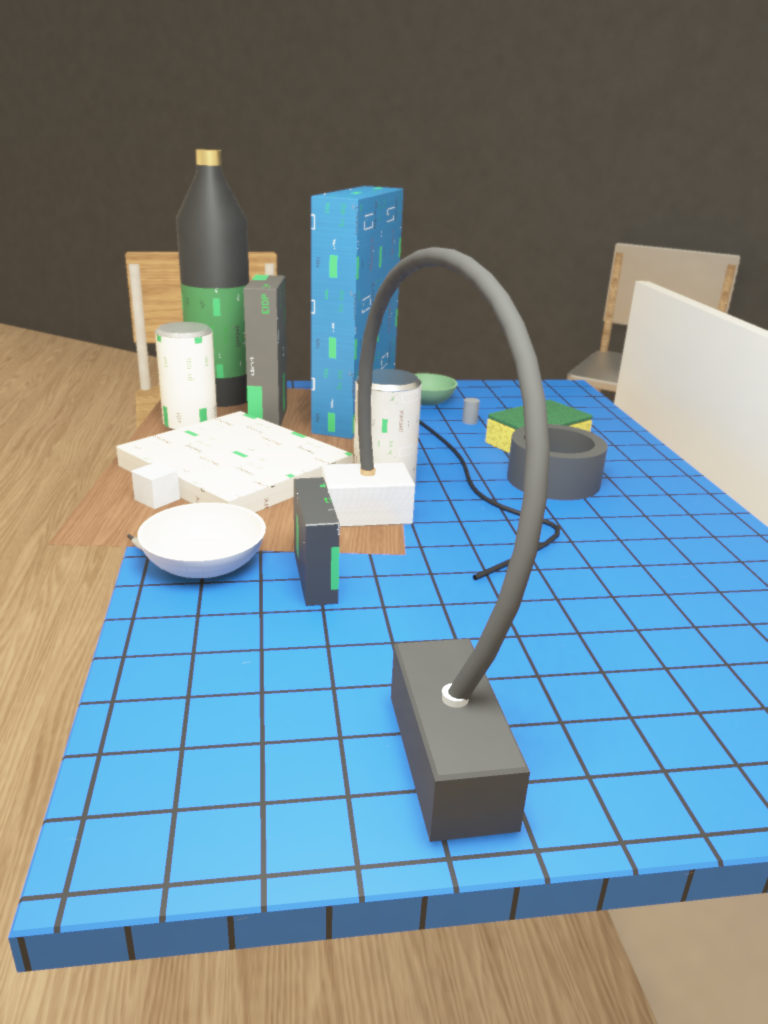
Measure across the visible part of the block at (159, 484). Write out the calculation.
Actual size ≈ 4.2 cm
Endpoints: (134, 487), (178, 483)
Size in the image = √((178 - 134)² + (487 - 483)²) = 44 px
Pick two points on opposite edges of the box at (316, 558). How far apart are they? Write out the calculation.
Actual size ≈ 11.0 cm
Endpoints: (315, 477), (318, 604)
Size in the image = √((318 - 315)² + (604 - 477)²) = 127 px
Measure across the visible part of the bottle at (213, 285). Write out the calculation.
Actual size ≈ 31.2 cm
Endpoints: (209, 150), (218, 406)
Size in the image = √((218 - 209)² + (406 - 150)²) = 256 px
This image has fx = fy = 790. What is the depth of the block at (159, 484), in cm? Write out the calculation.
Depth = focal length · actual size / size in the image = 790 · 4.2 / 44 = 75.4 cm
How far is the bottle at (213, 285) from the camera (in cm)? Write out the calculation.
Depth = focal length · actual size / size in the image = 790 · 31.2 / 256 = 96.3 cm
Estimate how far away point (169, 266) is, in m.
2.23
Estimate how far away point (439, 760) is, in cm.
41.7
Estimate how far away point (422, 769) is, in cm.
43.7
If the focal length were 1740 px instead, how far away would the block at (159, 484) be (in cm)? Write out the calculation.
Depth = focal length · actual size / size in the image = 1740 · 4.2 / 44 = 166.1 cm
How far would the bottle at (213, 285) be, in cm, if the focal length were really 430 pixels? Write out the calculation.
Depth = focal length · actual size / size in the image = 430 · 31.2 / 256 = 52.4 cm
